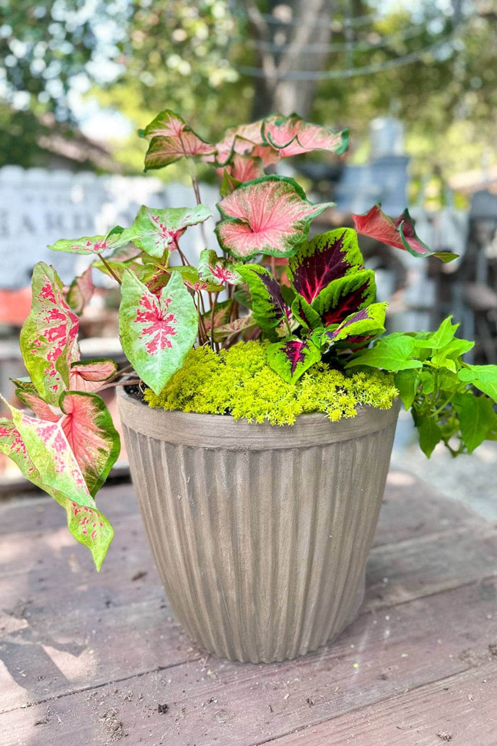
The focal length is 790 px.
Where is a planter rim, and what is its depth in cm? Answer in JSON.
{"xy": [249, 431], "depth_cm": 100.2}
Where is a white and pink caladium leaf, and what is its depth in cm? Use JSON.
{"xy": [48, 335], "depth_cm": 100.4}
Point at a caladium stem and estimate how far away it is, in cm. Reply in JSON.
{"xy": [212, 320], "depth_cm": 115.0}
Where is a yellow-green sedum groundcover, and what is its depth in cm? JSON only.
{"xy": [266, 388], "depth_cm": 102.6}
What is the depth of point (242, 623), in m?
1.121
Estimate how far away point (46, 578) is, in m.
1.400
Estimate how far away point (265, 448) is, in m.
1.010
